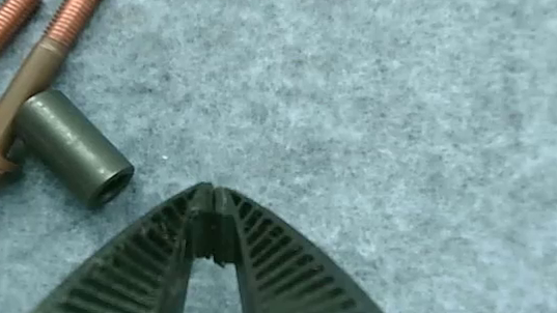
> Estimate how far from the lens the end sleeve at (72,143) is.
Its depth is about 5.2 in.
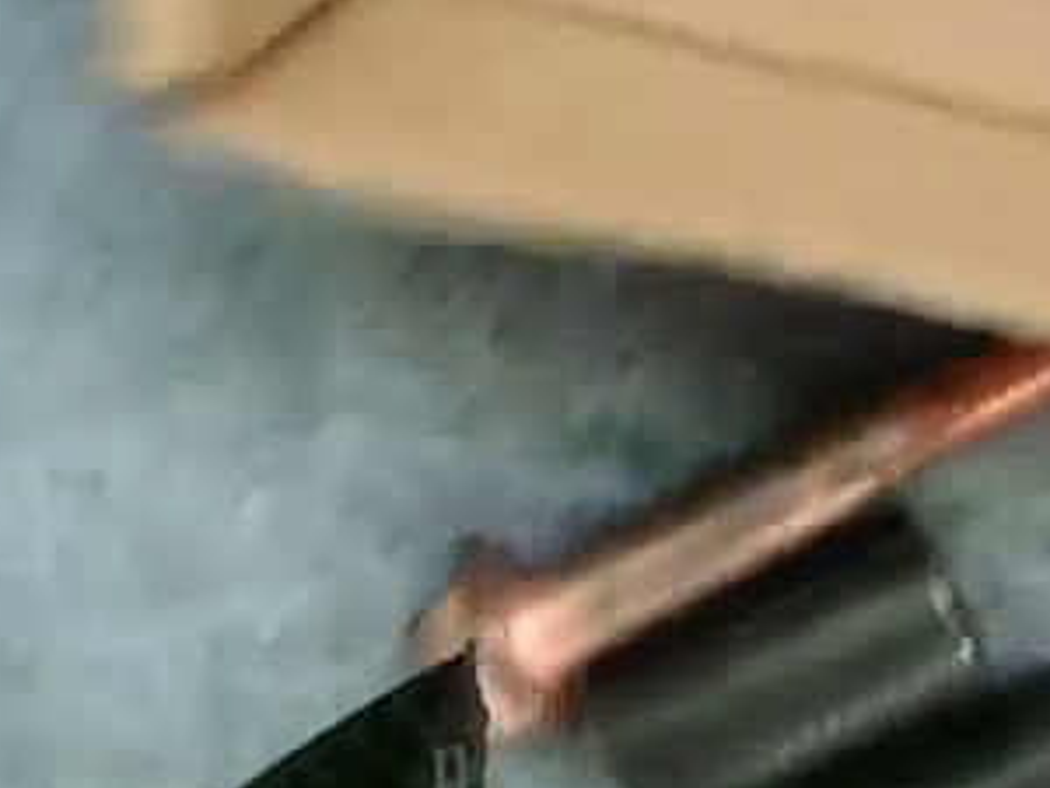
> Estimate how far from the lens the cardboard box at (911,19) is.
Its depth is about 5.1 in.
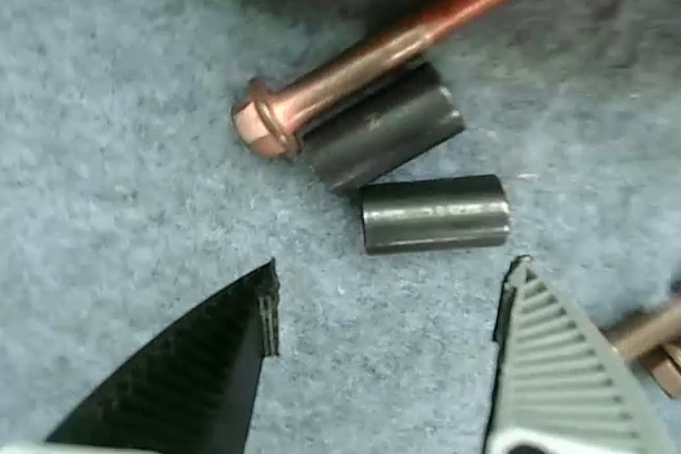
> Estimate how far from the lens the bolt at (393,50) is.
Its depth is about 5.1 in.
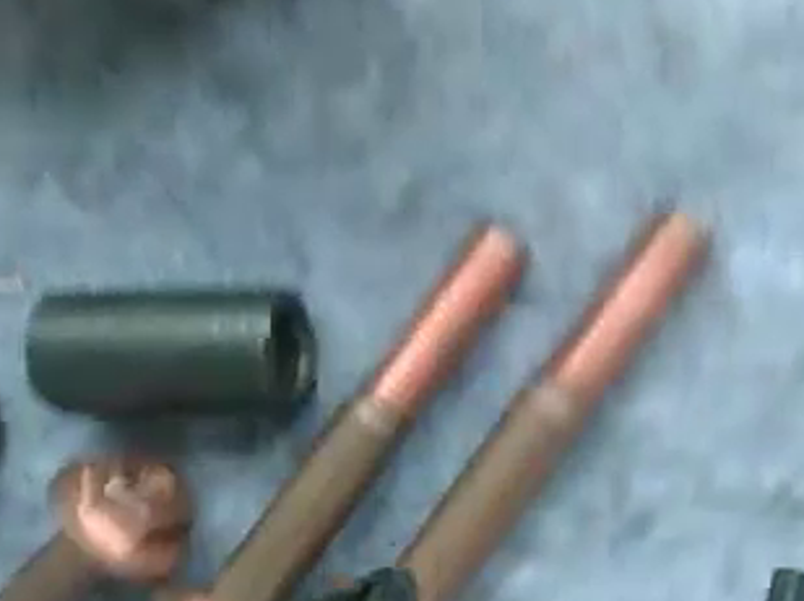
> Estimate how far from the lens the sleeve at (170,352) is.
Its depth is about 5.8 in.
